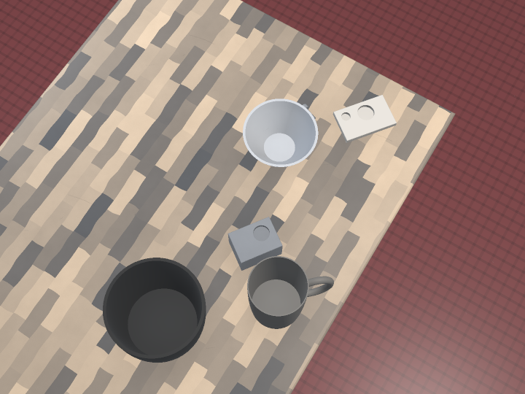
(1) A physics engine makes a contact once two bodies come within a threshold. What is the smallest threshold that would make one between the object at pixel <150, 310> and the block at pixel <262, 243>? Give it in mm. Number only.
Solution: 72
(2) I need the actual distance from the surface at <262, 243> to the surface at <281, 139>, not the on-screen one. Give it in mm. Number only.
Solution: 185
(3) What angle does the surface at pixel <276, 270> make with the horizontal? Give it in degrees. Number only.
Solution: 87
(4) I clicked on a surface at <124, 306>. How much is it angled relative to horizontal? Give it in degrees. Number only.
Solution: 77
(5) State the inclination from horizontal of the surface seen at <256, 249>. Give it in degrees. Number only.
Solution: 0
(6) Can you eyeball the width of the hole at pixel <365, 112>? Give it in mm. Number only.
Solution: 27
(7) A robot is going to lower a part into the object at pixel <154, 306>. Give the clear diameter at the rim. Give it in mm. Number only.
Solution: 123
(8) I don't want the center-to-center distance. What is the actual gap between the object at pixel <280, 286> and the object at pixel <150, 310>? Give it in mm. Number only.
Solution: 56
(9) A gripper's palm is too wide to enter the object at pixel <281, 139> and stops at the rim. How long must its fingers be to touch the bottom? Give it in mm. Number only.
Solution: 53
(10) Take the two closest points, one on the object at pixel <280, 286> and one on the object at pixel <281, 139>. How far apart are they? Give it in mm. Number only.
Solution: 148
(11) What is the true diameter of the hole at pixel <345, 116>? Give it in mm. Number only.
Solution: 14
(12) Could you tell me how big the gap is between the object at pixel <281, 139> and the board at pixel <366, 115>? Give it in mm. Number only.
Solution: 60
